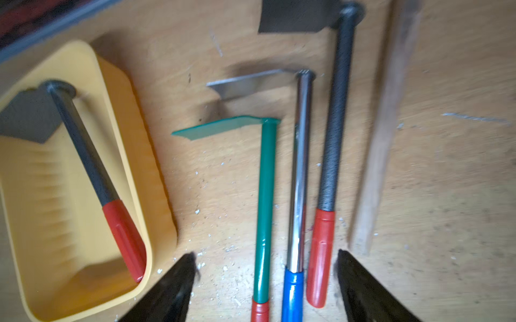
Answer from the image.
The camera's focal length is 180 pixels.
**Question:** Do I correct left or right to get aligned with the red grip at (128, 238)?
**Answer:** Left.

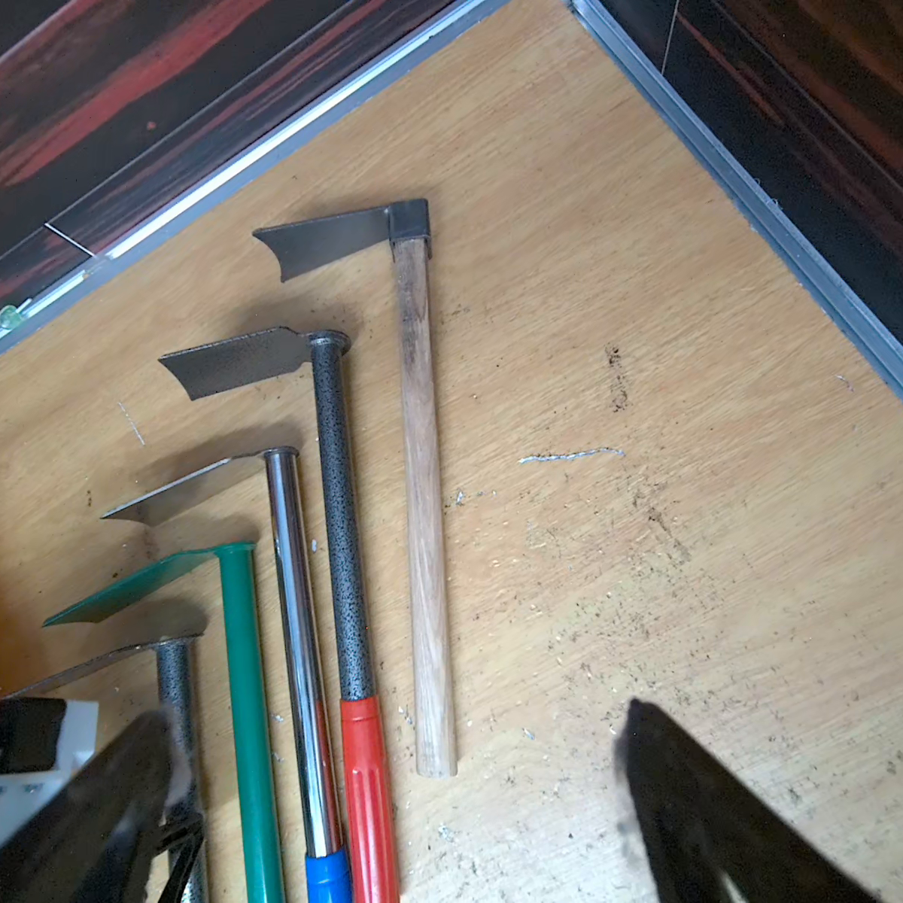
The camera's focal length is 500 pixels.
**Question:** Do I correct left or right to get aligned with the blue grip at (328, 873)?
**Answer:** Left.

